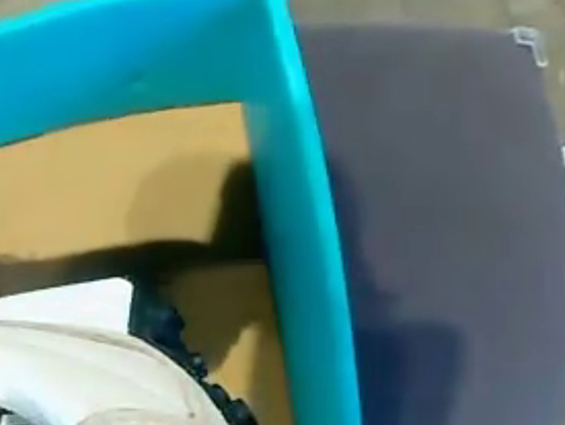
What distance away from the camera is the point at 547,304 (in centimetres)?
37.3

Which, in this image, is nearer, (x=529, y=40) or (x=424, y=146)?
(x=424, y=146)

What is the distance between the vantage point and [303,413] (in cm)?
28.3

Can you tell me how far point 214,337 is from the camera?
0.301 meters

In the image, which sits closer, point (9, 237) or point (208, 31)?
point (208, 31)

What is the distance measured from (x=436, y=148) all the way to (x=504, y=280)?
0.136 meters

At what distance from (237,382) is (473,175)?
0.265 m

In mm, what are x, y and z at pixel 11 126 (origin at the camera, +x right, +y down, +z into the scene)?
(-181, -66, 249)

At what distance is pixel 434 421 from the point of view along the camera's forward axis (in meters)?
0.342

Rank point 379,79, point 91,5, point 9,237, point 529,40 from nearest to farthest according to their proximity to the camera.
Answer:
point 91,5 → point 9,237 → point 379,79 → point 529,40

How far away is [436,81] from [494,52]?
0.087 m

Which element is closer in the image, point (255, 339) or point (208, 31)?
point (208, 31)

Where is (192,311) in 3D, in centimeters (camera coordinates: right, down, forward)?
(-6.4, 7.0, 29.9)

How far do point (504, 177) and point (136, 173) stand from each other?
0.317 m

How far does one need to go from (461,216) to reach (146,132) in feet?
0.864

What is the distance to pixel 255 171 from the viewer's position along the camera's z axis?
308 mm

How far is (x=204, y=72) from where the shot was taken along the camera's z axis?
0.841 feet

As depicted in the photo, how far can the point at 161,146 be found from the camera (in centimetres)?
29.9

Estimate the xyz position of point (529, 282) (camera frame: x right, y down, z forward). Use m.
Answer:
(0.241, 0.058, 0.368)

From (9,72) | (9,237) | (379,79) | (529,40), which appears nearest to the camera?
(9,72)

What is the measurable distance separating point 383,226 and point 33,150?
0.898ft

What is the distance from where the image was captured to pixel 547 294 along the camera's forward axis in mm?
373

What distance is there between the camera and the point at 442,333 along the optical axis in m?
0.346
